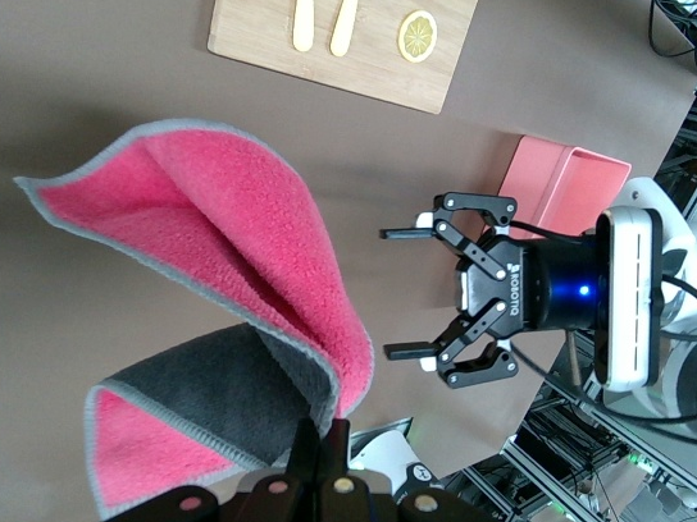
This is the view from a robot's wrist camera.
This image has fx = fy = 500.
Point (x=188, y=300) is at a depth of 0.60 meters.
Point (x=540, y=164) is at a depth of 0.90 meters.
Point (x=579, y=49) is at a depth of 0.85 meters.
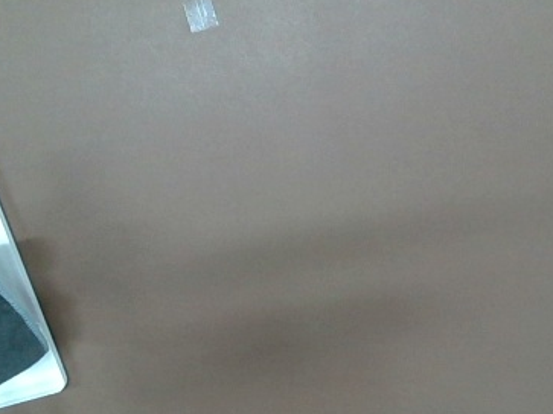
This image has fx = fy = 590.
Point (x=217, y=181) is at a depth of 0.53 meters.
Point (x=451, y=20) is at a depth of 0.51 meters.
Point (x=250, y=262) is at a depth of 0.54 meters.
